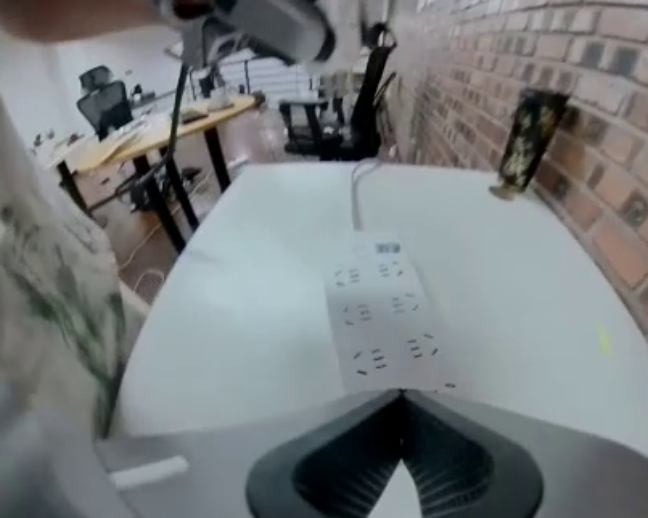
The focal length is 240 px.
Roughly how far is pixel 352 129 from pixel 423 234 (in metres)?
1.354

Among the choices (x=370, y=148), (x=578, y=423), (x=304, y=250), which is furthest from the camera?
(x=370, y=148)

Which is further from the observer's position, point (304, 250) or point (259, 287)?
point (304, 250)

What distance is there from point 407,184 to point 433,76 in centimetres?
120.2

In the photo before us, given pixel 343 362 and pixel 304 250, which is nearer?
pixel 343 362

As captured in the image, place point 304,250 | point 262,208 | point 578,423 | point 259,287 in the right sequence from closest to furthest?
1. point 578,423
2. point 259,287
3. point 304,250
4. point 262,208

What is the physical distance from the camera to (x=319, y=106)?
4.075 feet

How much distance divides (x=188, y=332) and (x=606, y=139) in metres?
0.585

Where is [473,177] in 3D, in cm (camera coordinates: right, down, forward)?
(28.3, -16.7, 40.6)

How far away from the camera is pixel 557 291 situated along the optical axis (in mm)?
202

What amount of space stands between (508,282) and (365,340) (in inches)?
7.32

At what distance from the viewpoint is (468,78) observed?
0.648m

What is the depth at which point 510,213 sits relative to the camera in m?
0.318

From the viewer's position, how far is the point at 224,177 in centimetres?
149.1

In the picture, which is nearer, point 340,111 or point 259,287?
point 259,287

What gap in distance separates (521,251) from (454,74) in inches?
37.63

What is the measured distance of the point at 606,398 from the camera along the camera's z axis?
0.349 ft

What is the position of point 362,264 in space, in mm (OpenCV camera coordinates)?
(39, 6, 250)

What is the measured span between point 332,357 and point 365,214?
0.210 m

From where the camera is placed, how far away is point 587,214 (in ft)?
0.757

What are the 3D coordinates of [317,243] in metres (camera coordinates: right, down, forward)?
(-0.008, -0.019, 0.307)

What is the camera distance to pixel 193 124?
91.6 cm

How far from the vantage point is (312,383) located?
0.187m
